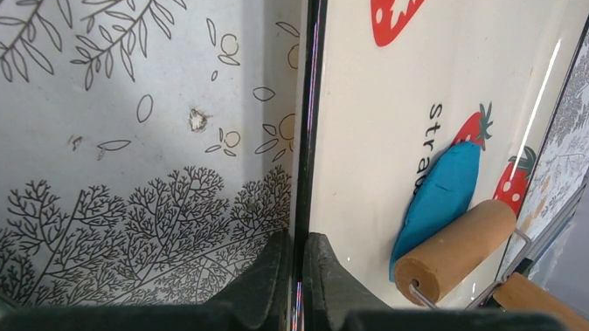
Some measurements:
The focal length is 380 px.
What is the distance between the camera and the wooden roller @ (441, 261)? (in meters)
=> 0.208 m
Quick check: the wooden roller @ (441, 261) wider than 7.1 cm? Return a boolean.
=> False
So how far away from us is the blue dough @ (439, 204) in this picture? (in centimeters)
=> 23.0 cm
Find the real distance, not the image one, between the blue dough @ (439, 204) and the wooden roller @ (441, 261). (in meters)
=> 0.038 m
